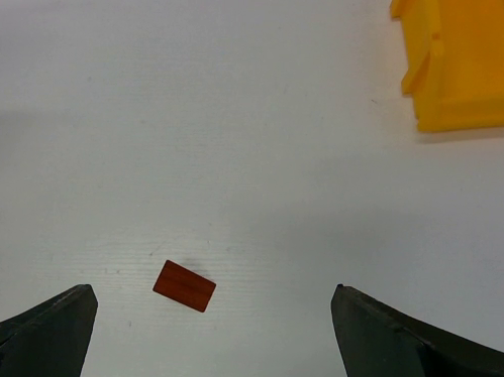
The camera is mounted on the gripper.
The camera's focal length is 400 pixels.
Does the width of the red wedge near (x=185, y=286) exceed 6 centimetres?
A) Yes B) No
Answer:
B
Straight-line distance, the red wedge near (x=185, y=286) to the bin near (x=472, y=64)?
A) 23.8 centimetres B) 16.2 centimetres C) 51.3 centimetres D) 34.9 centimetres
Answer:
D
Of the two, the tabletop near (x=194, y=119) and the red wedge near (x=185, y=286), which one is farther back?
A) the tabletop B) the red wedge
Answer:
A
